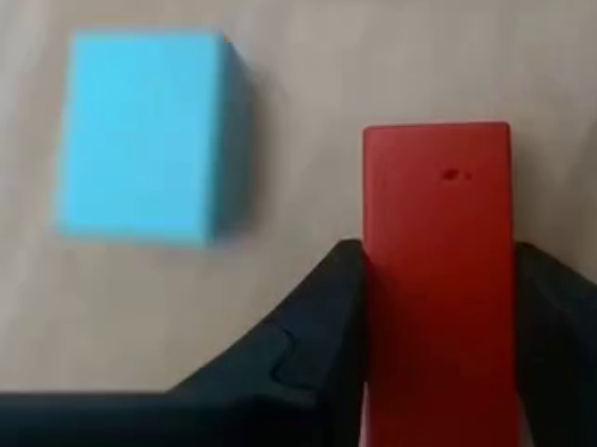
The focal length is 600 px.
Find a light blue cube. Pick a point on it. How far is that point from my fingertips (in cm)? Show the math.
Where the fingertips would meet: at (431, 279), depth ≈ 11.0 cm
Light blue cube: at (156, 115), depth ≈ 10.0 cm
Forward = object depth − fingertip depth = 10.0 − 11.0 = -1.0 cm
Right of the fingertips ≈ -4.7 cm
Down from the fingertips ≈ -2.9 cm
Total distance = √(forward² + right² + down²) = √((-1.0)² + (-4.7)² + (-2.9)²) = 5.6 cm
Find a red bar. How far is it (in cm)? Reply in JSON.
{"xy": [442, 405], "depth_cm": 9.0}
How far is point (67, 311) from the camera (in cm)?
12.0
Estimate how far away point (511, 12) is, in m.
0.11
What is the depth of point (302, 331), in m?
0.07
